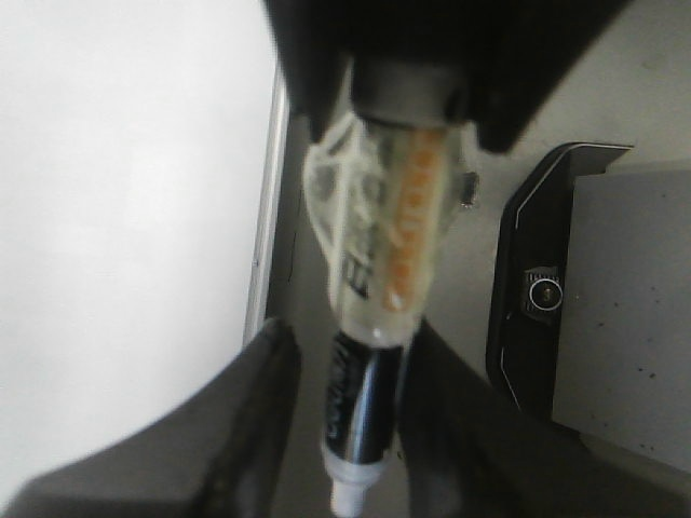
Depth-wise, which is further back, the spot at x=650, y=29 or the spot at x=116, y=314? the spot at x=650, y=29
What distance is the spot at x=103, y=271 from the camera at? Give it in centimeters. 32.2 cm
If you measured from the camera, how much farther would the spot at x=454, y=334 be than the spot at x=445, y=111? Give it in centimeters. 100.4 cm
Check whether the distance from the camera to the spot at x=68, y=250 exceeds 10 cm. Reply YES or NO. YES
